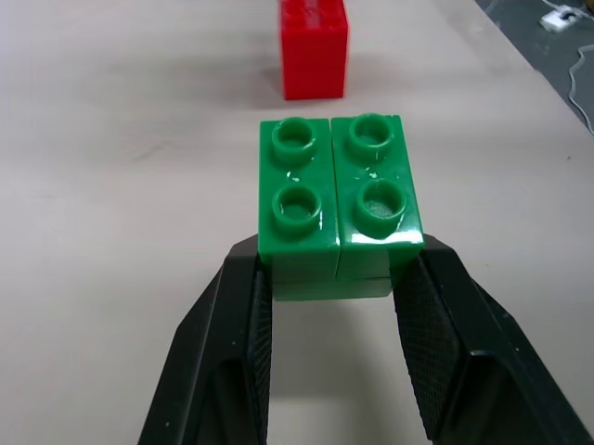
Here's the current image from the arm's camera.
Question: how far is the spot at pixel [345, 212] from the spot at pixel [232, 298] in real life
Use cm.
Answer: About 2.9 cm.

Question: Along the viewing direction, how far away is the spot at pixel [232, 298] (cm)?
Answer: About 7.1 cm.

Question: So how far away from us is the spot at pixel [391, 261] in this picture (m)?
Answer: About 0.081 m.

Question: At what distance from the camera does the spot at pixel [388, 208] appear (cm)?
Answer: About 7.9 cm.

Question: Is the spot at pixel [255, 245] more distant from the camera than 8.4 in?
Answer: Nope.

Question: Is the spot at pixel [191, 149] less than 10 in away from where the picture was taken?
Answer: Yep.

